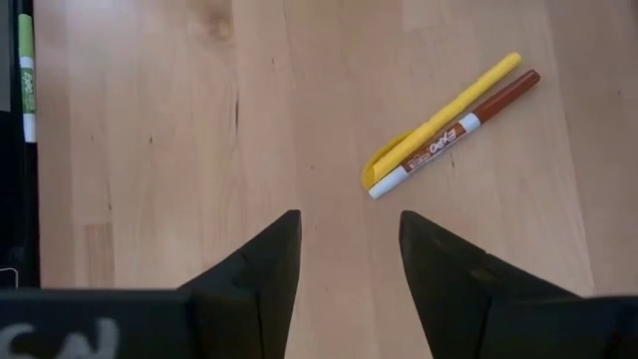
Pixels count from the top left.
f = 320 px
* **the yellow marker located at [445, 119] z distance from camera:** 0.225 m
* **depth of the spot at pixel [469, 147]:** 0.227 m
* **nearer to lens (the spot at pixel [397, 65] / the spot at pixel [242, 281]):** The spot at pixel [242, 281]
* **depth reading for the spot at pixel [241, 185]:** 0.267 m
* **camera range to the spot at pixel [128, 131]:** 0.298 m
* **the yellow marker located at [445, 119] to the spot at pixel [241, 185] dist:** 0.165 m
